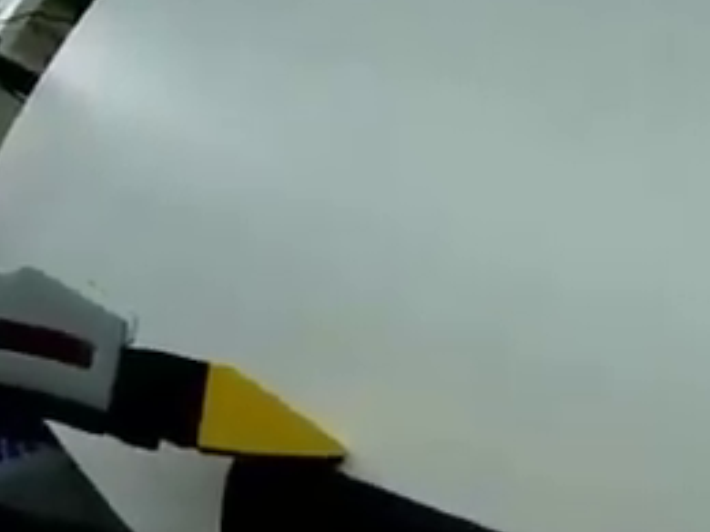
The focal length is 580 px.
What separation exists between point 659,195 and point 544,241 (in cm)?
3.6

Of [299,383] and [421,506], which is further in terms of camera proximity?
[299,383]

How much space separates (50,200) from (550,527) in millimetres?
419

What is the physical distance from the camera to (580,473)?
4.96 inches

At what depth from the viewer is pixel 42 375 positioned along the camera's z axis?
0.116m

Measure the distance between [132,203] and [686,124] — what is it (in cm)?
27.3

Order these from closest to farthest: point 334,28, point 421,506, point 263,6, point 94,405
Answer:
point 94,405 → point 421,506 → point 334,28 → point 263,6

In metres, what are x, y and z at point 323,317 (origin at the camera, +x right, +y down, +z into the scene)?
(-0.011, 0.017, 0.192)

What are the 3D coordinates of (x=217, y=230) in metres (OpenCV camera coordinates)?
(-0.060, -0.017, 0.247)

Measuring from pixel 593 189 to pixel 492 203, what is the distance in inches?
1.23

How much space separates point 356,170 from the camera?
21.2 centimetres

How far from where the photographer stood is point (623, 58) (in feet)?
0.552

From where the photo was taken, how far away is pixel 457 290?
167mm

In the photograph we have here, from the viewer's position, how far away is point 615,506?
118mm

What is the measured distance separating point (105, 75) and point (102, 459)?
339 mm

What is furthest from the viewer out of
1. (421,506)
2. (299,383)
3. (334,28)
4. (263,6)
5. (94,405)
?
(263,6)

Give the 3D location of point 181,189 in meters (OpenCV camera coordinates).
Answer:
(-0.088, -0.040, 0.280)

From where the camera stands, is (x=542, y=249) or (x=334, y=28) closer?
(x=542, y=249)

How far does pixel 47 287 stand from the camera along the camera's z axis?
0.120 metres

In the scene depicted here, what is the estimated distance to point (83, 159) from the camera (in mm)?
390

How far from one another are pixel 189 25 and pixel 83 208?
14.2 centimetres

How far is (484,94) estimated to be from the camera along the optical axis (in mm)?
193

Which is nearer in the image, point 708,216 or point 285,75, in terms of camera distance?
point 708,216
